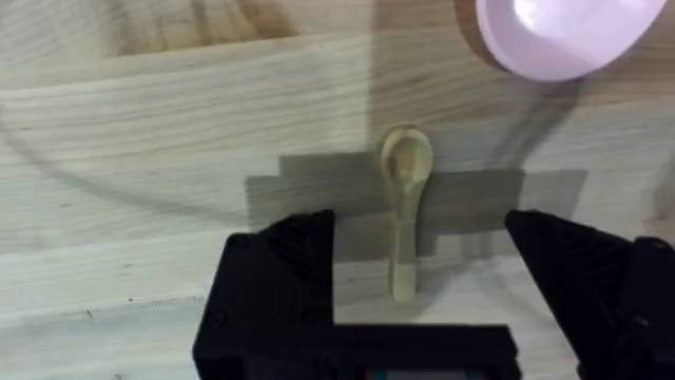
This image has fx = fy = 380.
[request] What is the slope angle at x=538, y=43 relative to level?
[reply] ~14 deg
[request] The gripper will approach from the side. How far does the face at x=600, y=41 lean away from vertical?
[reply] ~63 deg
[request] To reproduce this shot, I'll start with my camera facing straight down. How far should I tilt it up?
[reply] ~29 deg
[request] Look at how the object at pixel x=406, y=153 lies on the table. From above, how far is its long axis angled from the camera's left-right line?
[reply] ~89 deg
